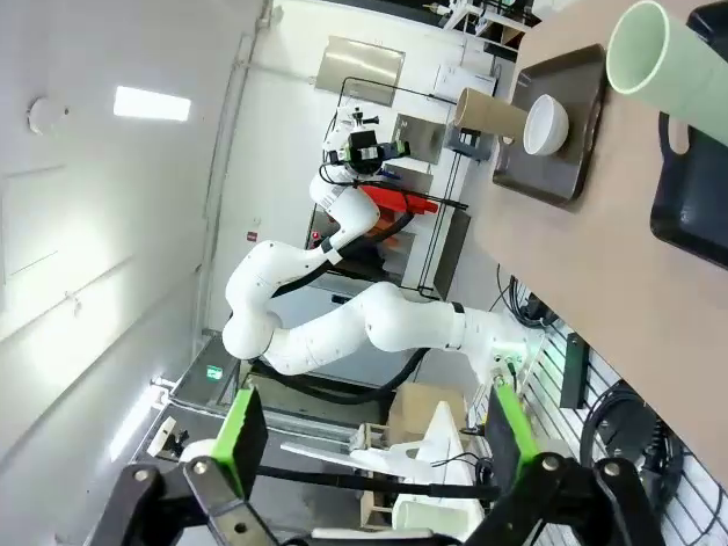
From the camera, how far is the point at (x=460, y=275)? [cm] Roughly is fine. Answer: roughly 388 centimetres
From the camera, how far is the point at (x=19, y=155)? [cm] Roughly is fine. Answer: roughly 136 centimetres
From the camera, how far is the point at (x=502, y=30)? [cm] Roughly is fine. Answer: roughly 308 centimetres
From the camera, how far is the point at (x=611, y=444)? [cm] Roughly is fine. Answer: roughly 55 centimetres
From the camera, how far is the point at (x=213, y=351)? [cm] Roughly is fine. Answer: roughly 429 centimetres
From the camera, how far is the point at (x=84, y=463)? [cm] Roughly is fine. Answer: roughly 215 centimetres
